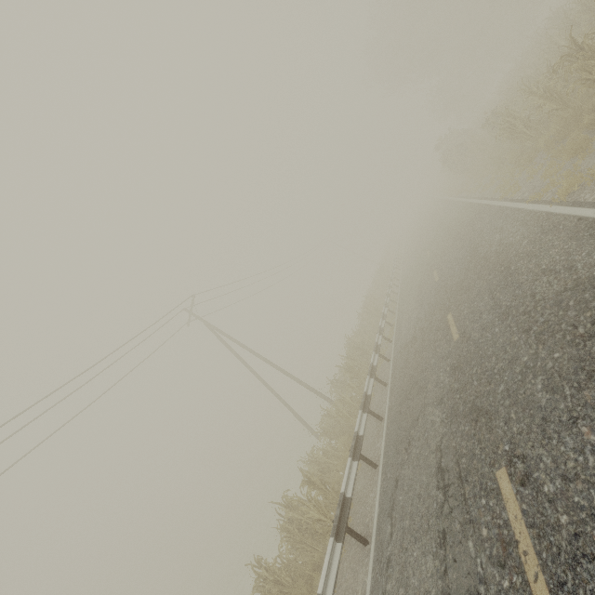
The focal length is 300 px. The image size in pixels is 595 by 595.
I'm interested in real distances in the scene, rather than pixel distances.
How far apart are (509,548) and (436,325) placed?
7.02 m

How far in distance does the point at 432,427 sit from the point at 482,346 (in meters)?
2.02

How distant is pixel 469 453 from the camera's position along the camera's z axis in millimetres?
4785

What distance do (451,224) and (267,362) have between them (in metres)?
14.0

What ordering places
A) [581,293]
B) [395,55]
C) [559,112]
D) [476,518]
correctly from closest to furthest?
[476,518] < [581,293] < [559,112] < [395,55]

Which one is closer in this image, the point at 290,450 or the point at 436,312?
the point at 436,312

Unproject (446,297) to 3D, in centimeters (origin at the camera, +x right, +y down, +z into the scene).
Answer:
(519, 2, 1034)

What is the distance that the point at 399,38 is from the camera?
111 feet

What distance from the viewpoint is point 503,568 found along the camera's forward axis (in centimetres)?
325

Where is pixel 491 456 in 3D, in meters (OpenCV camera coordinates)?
(2.81, 2.31, 4.31)

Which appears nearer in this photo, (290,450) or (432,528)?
(432,528)

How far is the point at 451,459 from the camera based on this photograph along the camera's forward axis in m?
5.14

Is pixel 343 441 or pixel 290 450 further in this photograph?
pixel 290 450

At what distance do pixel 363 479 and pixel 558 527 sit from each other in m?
6.83

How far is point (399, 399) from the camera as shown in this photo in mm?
9289

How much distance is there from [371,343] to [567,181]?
12242 millimetres

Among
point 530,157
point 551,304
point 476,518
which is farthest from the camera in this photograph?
point 530,157

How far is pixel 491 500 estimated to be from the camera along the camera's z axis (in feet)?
12.8

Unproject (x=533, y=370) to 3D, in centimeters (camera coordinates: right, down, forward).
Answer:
(360, 111, 454)

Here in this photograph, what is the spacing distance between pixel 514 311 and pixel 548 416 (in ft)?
8.82
